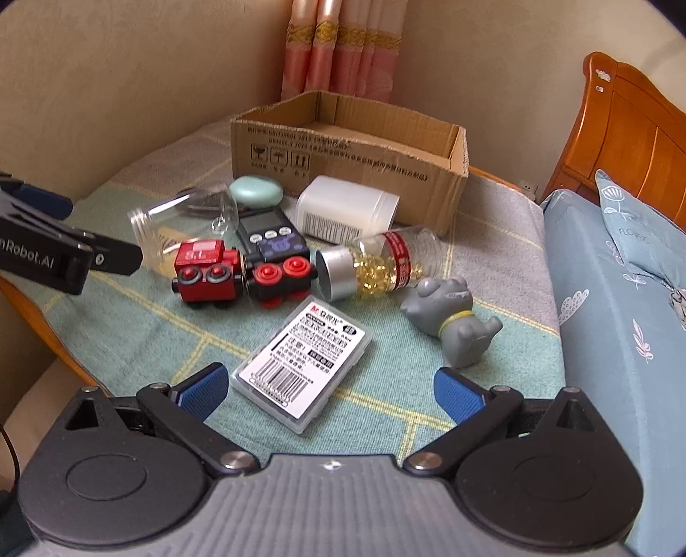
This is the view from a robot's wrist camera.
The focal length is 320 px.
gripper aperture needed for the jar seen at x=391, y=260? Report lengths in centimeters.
I'd put it at 4.3 centimeters.
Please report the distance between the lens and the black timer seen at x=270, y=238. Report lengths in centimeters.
That's 24.7 centimeters.
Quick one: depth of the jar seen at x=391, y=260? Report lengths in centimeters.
Close to 22.8 centimeters.
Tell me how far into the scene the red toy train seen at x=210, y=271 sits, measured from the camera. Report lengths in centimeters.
21.0 centimeters or so.
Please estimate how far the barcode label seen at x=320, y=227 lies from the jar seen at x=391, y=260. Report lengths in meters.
Around 0.082 meters, point to point.
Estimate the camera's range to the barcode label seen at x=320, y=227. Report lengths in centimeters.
Maybe 27.9 centimeters.
